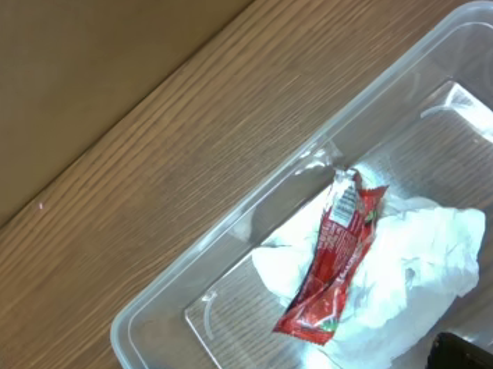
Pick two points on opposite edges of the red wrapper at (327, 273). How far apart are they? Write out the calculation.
Actual size ≈ 12.1 cm
Opposite edges: (300, 339), (363, 189)
Size in pixels = √((363 - 300)² + (339 - 189)²) = 163 px
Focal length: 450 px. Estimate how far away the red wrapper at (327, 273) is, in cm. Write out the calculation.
Depth = focal length × actual size / size in pixels = 450 × 12.1 / 163 = 33.4 cm
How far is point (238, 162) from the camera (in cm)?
39.5
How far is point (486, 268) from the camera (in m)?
0.32
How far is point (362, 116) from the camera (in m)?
0.28
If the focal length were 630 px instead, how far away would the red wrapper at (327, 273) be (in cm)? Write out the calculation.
Depth = focal length × actual size / size in pixels = 630 × 12.1 / 163 = 46.8 cm
